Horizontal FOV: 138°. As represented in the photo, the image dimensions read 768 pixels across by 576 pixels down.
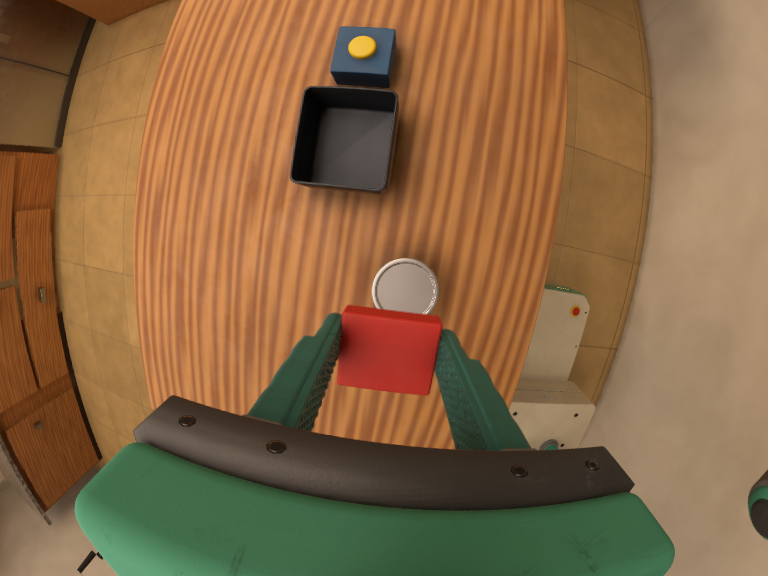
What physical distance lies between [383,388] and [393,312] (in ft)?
0.160

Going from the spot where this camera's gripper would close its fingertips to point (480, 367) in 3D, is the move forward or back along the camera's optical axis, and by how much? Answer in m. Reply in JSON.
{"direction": "back", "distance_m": 0.056}

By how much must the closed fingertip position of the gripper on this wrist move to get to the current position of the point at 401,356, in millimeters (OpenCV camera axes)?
(7, 8, -16)

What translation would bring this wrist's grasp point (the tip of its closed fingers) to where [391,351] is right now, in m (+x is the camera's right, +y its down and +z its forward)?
(0.001, 0.005, -0.017)

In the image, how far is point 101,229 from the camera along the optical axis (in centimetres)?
136.9

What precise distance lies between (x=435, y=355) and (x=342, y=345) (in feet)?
0.185

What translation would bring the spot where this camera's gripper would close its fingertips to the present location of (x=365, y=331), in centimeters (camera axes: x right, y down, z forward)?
(-1.5, -0.7, -1.9)

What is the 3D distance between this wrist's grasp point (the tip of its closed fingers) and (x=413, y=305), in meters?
0.215

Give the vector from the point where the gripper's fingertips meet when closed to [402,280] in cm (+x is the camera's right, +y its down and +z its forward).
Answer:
(2.0, -4.2, 20.6)

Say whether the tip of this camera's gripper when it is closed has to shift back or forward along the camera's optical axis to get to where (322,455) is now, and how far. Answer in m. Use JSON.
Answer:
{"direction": "back", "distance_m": 0.141}

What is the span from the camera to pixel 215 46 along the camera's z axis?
0.395 meters

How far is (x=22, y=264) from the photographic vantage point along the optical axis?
1.099 metres

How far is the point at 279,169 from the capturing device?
0.441 m

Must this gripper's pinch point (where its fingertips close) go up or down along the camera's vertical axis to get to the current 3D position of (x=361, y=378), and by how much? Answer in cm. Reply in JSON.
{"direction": "down", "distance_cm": 2.4}

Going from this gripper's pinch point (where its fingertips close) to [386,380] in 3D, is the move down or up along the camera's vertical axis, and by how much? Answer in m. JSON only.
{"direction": "down", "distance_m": 0.025}

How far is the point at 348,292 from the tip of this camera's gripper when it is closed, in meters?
0.277

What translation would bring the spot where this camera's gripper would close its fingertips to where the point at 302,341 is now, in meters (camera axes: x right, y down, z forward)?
(-0.043, -0.007, -0.056)

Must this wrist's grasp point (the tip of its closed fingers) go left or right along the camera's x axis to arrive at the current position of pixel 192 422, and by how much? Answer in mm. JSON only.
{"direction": "left", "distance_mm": 50}

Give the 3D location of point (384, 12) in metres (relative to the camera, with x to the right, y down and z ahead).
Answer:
(0.001, -0.436, 0.375)

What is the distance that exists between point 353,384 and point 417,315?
0.195ft
